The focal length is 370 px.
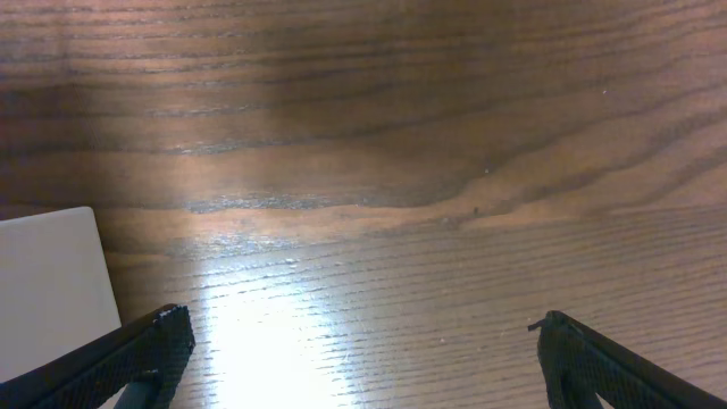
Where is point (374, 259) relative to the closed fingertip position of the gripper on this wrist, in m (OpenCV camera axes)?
(0.007, -0.008, 0.083)

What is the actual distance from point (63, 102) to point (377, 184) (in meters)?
0.14

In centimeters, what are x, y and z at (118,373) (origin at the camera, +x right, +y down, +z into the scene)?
(-4.7, 3.3, 7.1)

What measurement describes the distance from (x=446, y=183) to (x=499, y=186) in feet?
0.09

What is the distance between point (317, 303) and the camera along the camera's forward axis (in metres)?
0.18

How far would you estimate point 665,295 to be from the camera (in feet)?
0.64

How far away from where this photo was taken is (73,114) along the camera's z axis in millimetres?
159

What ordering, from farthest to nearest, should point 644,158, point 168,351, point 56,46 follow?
1. point 644,158
2. point 56,46
3. point 168,351

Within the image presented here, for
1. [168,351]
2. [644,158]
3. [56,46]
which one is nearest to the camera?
[168,351]

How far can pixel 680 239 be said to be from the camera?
19.1 cm

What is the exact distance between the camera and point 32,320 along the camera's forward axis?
164 millimetres

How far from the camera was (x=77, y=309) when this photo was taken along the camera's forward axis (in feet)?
0.55

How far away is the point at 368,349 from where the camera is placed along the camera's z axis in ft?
0.60

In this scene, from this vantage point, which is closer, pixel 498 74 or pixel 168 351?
pixel 168 351

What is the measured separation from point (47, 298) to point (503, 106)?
0.23m

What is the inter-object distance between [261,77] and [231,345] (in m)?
0.13

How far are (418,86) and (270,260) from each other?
0.350 feet

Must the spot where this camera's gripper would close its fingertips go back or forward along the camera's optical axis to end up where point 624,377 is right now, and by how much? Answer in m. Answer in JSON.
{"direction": "back", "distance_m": 0.031}

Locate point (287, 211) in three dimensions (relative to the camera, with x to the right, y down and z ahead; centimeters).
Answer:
(-3.4, 0.4, 17.2)

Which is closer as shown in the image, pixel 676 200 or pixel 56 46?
pixel 56 46

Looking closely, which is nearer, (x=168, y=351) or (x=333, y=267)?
(x=168, y=351)

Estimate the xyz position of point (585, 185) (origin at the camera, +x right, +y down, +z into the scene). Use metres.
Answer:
(0.113, -0.009, 0.184)

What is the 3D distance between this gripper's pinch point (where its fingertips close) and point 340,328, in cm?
8.9

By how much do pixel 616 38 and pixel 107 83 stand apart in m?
0.24

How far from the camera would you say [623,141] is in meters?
0.18

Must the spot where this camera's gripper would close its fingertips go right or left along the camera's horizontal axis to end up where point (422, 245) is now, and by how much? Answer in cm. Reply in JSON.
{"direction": "right", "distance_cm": 3.0}

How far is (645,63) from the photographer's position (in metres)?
0.18
